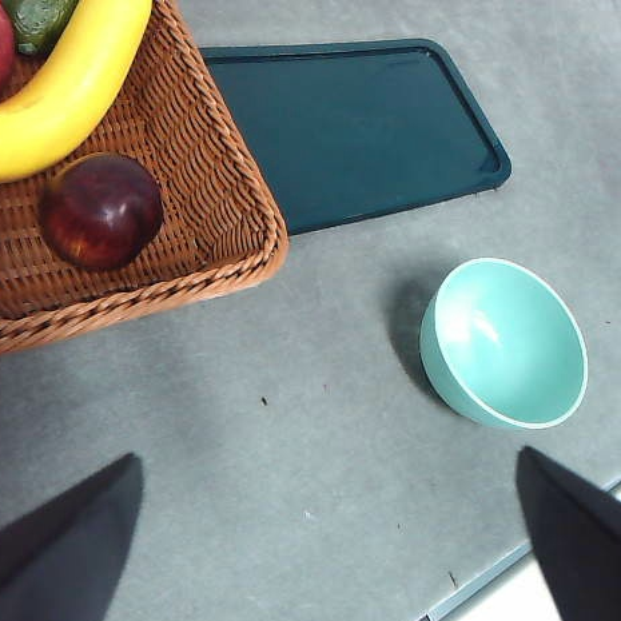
[request] I'm wondering whether the plum is less wide than 10 cm.
[reply] Yes.
[request] The teal bowl: how wide in centimeters?
[reply] 11.8 cm.
[request] Please report the distance between the lens and the banana. Answer in centimeters.
[reply] 33.6 cm.
